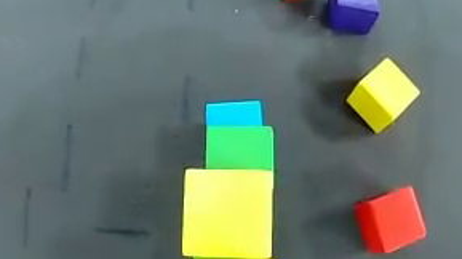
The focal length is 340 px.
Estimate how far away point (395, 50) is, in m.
0.221
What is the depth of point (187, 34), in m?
0.226
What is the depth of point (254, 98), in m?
0.215
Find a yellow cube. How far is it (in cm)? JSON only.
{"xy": [386, 91], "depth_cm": 18.2}
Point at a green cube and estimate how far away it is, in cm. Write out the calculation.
Position in the image: (232, 146)
Opposite edges: (207, 148), (272, 148)
Apparent size = 272 − 207 = 65 px
Actual size ≈ 2.9 cm
Distance = focal length × actual size ÷ apparent size = 340 × 2.9 ÷ 65 = 15.2 cm
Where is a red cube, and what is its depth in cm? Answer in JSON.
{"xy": [392, 226], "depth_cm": 16.9}
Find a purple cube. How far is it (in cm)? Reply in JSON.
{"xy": [354, 10], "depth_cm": 19.8}
